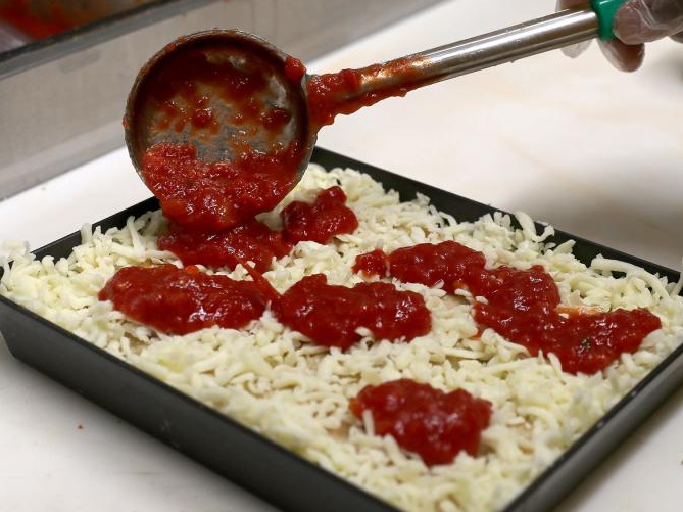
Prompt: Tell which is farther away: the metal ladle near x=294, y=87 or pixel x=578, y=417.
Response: metal ladle near x=294, y=87

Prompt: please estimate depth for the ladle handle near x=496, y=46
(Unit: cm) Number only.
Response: 70.4

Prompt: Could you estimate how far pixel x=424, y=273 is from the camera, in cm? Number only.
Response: 69.3

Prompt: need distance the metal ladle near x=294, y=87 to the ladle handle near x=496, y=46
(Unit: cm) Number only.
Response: 9.6

